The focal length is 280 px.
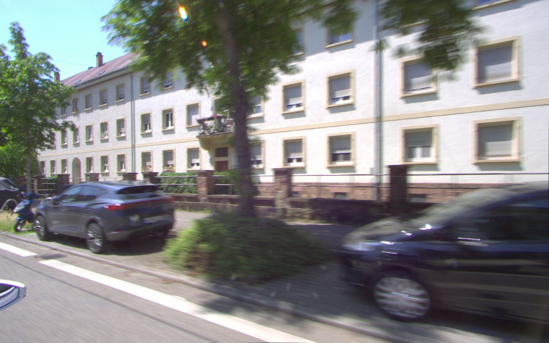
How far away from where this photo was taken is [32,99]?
32.7 feet

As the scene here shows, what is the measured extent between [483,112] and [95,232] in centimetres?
1383

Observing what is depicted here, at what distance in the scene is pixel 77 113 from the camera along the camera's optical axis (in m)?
28.9

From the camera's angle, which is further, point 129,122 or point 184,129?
point 129,122

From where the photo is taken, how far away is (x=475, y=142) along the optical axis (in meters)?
11.5

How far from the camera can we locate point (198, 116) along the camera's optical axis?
65.6 ft

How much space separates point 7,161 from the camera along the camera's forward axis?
102ft

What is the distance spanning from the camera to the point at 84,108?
2821 cm

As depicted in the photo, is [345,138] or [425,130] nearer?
[425,130]

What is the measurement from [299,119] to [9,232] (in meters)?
12.7

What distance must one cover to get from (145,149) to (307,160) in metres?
14.5

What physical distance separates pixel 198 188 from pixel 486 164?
38.1ft

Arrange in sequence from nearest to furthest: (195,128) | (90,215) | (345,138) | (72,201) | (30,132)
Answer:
(90,215) → (72,201) → (30,132) → (345,138) → (195,128)

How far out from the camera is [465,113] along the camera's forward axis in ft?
38.1

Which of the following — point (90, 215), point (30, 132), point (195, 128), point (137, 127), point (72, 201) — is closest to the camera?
point (90, 215)

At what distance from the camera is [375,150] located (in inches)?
525

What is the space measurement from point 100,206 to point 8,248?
9.27ft

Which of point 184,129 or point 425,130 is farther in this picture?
point 184,129

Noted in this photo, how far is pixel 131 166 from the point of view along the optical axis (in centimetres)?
2402

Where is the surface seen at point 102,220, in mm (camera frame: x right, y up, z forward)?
(-3649, -892, 5944)

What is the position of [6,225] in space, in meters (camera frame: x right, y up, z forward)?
(-8.78, -1.53, 9.19)

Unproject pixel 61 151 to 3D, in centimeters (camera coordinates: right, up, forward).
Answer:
(-2358, 272, 3094)

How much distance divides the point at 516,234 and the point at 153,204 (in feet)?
21.8
